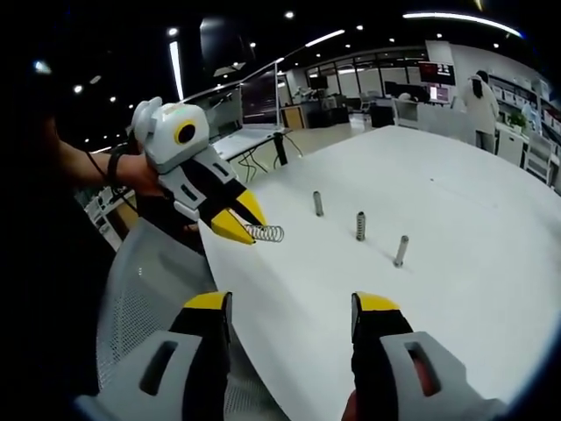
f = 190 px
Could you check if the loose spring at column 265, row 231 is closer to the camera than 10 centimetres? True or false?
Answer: False
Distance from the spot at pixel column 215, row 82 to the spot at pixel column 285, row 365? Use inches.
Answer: Around 259.0 inches.
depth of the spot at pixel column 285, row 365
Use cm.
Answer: Depth: 17.4 centimetres.
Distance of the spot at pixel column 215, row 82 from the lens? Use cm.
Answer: Somewhere near 450.5 centimetres.
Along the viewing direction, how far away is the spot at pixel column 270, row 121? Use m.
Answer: That's 0.576 metres.
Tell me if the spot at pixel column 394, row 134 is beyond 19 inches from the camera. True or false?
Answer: True
